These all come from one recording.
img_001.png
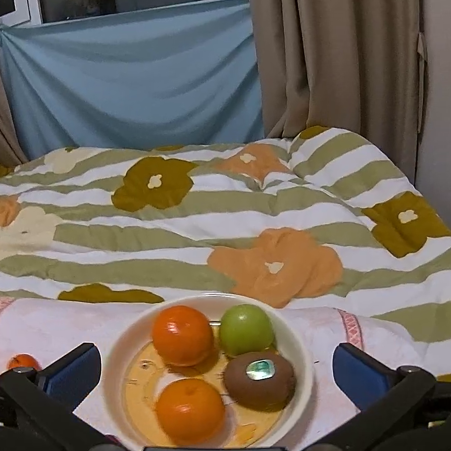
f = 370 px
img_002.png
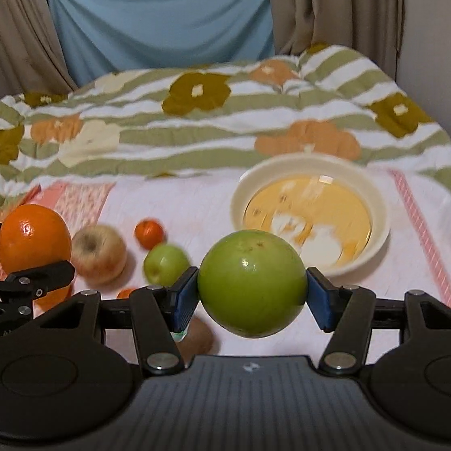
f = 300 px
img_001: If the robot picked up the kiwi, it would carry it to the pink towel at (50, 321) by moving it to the left in the frame.
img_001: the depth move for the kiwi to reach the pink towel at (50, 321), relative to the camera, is farther
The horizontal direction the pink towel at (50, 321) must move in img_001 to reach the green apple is right.
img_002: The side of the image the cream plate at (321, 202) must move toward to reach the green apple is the left.
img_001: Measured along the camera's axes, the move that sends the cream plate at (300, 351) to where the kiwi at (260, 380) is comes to 4 cm left, 2 cm down and 3 cm back.
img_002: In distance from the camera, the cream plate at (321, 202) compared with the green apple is farther.
